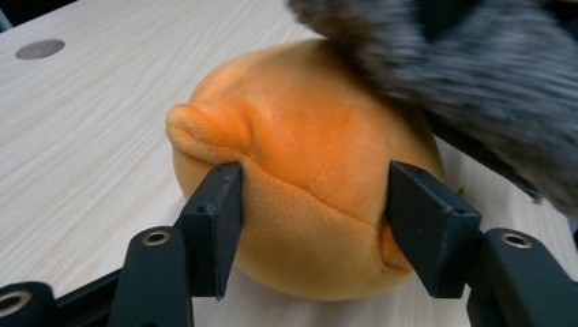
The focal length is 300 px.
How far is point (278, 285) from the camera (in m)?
0.104
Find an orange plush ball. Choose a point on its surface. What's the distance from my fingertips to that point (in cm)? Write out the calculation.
Where the fingertips would meet: at (314, 183), depth ~ 11.4 cm
Orange plush ball: at (300, 169), depth ~ 8.9 cm
Ahead = object depth - fingertip depth = 8.9 - 11.4 = -2.5 cm
Right of the fingertips ~ -0.6 cm
Down from the fingertips ~ -0.6 cm
Straight-line distance = sqrt(ahead**2 + right**2 + down**2) = sqrt((-2.5)**2 + (-0.6)**2 + (-0.6)**2) = 2.6 cm
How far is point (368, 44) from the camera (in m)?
0.105
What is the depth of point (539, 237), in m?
0.180
